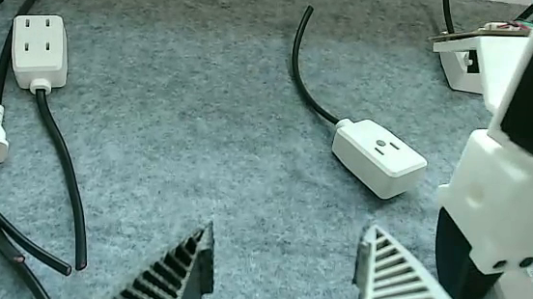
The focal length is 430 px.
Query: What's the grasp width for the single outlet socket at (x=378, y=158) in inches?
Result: about 1.3 inches
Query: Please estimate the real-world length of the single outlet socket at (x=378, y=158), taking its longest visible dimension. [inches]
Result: about 2.2 inches
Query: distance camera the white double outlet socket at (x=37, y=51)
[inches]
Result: about 10.4 inches
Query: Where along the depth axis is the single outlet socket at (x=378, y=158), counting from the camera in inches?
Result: about 9.4 inches
